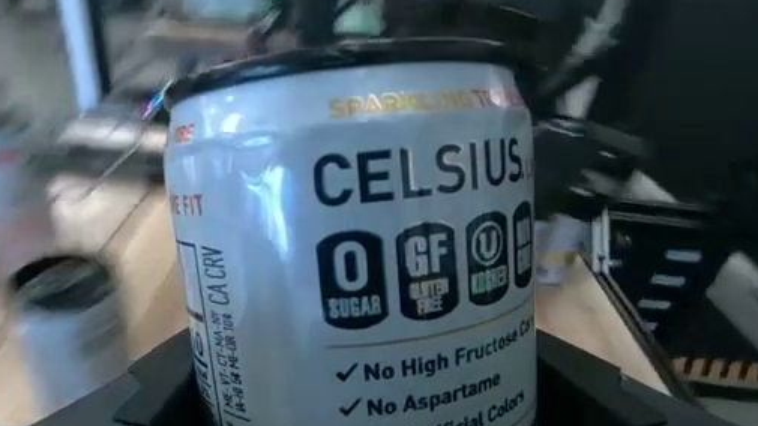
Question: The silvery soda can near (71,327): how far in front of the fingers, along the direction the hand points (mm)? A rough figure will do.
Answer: 111 mm

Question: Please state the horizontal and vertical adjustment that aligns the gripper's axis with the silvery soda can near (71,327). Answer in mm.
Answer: left 133 mm, down 61 mm

